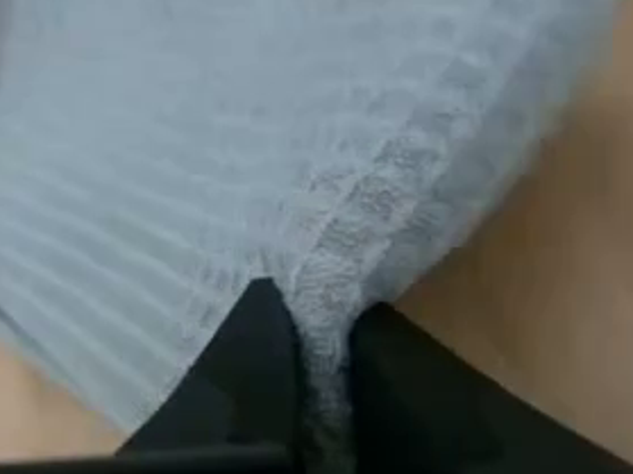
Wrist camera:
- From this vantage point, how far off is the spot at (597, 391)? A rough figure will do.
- That's 13 cm.
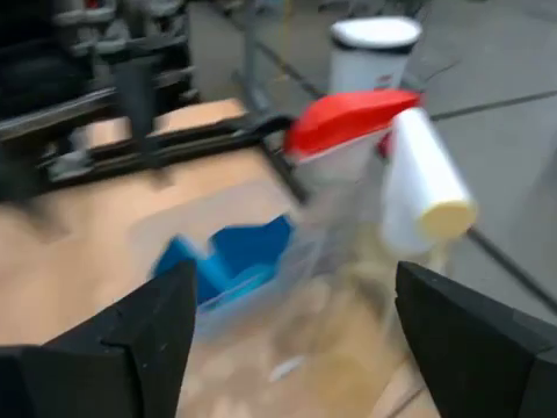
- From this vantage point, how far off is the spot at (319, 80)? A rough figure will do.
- That's 279 cm.
